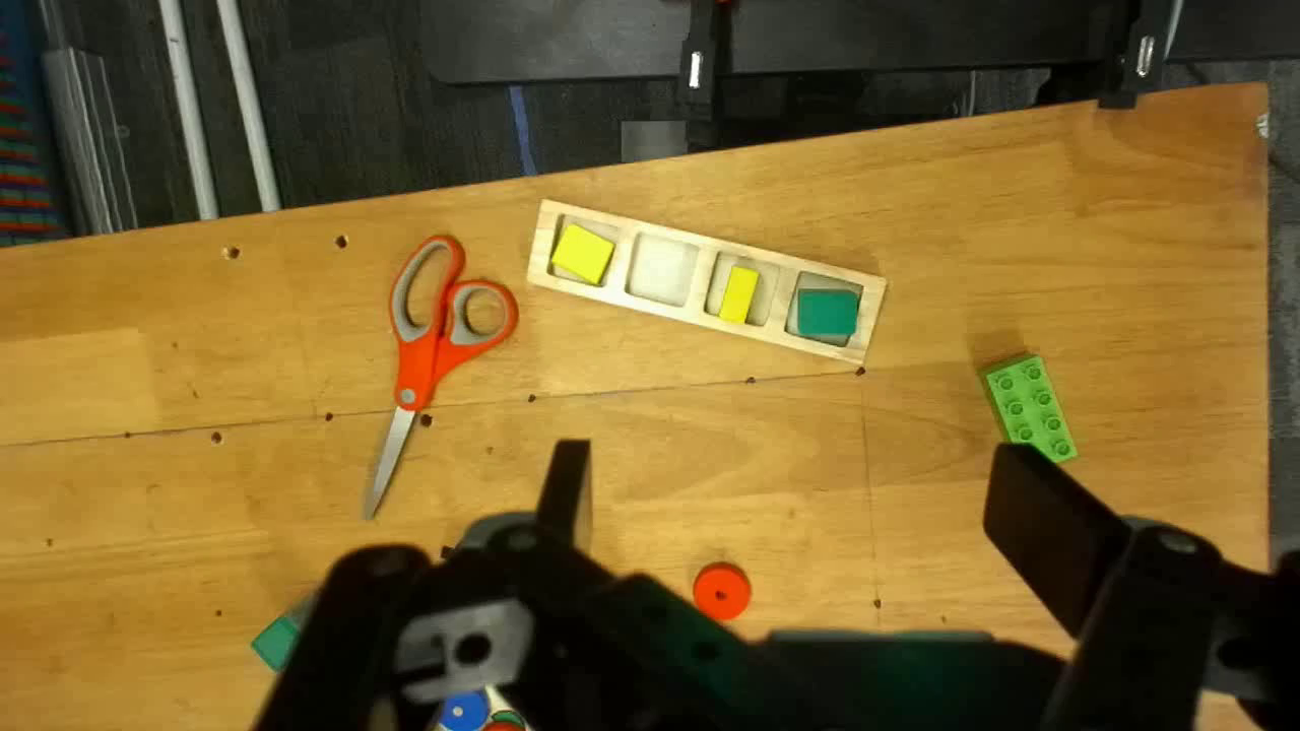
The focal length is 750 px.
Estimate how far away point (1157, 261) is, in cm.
42.7
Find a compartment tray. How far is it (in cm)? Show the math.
Location: (699, 298)
Opposite edges: (533, 242), (875, 322)
Apparent size = √((875 - 533)² + (322 - 242)²) = 351 px
Physical size ≈ 21.9 cm
Distance = focal length × physical size / apparent size = 750 × 21.9 / 351 = 46.8 cm
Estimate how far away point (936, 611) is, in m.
0.479
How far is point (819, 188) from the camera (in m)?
0.448
